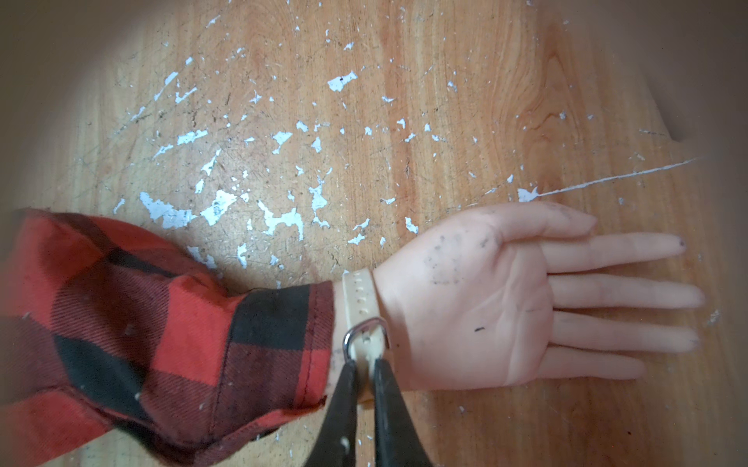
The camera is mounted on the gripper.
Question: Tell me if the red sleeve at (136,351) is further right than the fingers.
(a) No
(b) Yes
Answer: a

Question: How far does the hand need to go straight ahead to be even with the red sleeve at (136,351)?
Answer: 0.6cm

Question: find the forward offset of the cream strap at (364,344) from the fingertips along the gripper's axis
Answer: 0.6cm

